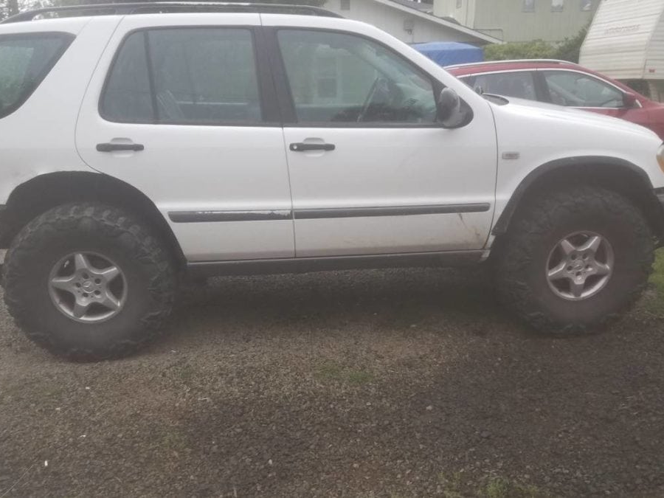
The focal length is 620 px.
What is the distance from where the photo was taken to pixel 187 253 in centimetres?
367

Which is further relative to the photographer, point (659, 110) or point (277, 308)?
point (659, 110)

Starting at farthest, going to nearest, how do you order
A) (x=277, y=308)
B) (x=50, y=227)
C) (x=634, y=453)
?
(x=277, y=308), (x=50, y=227), (x=634, y=453)

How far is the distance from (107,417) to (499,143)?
2.64 meters

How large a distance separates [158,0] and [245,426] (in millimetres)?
3869

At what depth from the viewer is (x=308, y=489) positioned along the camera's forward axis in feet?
8.37

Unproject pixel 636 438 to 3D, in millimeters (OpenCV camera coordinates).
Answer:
(1364, 851, 2815)

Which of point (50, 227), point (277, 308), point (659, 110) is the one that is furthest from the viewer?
point (659, 110)

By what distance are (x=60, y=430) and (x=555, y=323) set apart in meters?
2.86

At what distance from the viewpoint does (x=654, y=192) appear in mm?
3861

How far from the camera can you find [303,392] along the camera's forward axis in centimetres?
330

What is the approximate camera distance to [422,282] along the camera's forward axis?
4.99m

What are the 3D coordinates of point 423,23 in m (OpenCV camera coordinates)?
(3.46, -8.55, 23.74)

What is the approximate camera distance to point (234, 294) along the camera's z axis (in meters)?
4.85

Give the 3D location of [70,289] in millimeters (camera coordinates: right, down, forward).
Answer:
(-1529, 237, 3621)

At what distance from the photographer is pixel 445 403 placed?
10.3 feet

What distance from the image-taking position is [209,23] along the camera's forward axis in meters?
3.61

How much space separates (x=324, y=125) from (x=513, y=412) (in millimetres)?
1873

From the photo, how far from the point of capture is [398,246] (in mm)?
3821

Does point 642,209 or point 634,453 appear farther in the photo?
point 642,209

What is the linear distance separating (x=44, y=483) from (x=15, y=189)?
1663 mm

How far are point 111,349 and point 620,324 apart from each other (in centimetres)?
318

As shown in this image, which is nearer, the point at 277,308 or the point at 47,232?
the point at 47,232
